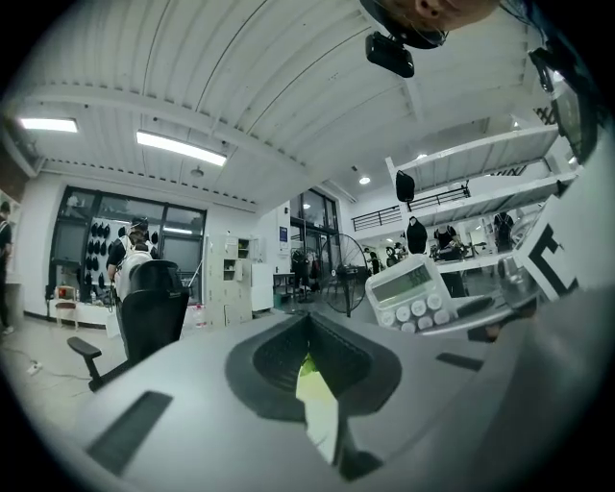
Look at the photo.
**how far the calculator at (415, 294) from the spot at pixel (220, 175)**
~3.09 metres

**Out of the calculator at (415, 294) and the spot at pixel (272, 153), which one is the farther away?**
the spot at pixel (272, 153)

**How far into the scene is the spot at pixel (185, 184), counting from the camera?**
~2.33 metres

